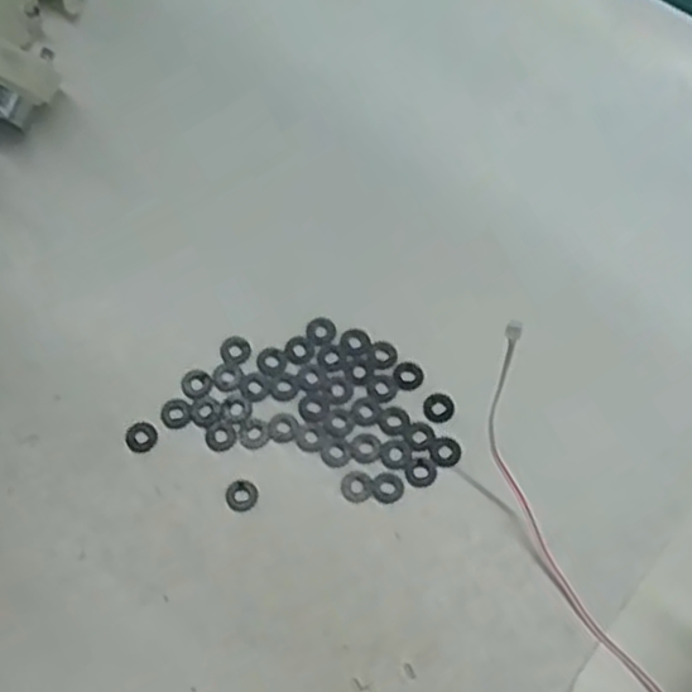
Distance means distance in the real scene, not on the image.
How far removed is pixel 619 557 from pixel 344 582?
0.090 metres

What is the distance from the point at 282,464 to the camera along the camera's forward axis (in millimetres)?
293

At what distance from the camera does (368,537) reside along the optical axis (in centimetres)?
28.3

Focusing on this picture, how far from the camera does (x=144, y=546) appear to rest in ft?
0.925

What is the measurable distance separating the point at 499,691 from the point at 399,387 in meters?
0.105

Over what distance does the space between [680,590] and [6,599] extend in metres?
0.216

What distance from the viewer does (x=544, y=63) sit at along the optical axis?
366 millimetres

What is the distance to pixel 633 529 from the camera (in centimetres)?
28.4

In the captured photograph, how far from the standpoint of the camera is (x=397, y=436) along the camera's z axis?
0.971 ft

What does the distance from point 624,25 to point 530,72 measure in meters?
0.044

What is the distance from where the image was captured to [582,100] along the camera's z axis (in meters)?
0.356

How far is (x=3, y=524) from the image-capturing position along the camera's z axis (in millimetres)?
281

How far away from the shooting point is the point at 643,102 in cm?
35.4

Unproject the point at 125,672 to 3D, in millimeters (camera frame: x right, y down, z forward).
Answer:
(-69, 103, 264)

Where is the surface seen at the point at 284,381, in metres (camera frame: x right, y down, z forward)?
(-0.022, 0.014, 0.304)

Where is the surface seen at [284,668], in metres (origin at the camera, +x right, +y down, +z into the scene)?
(-0.019, 0.101, 0.264)

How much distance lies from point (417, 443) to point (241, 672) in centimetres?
9.4
